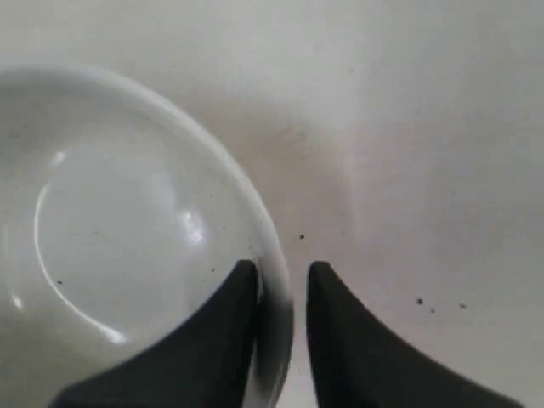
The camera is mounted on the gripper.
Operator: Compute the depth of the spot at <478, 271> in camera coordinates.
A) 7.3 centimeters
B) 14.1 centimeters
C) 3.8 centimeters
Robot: B) 14.1 centimeters
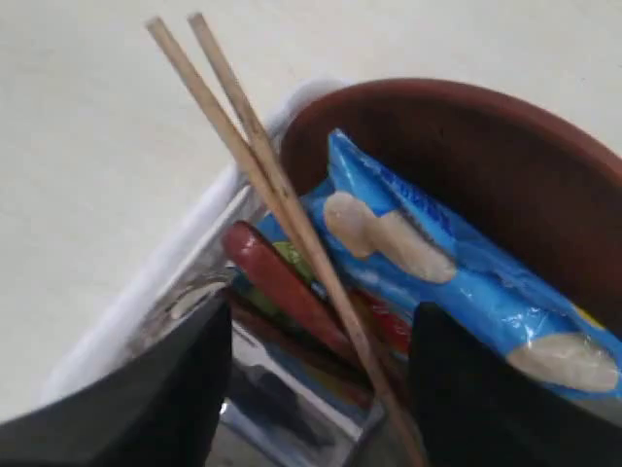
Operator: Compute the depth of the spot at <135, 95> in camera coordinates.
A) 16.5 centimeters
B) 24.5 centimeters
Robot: B) 24.5 centimeters
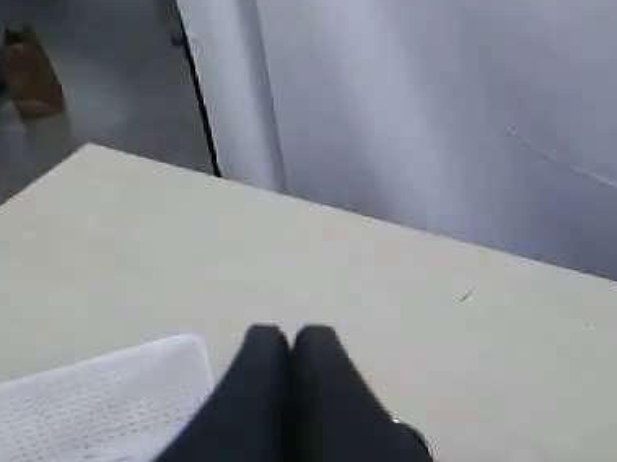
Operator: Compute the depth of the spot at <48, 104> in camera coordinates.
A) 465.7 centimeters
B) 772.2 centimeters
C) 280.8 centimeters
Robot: C) 280.8 centimeters
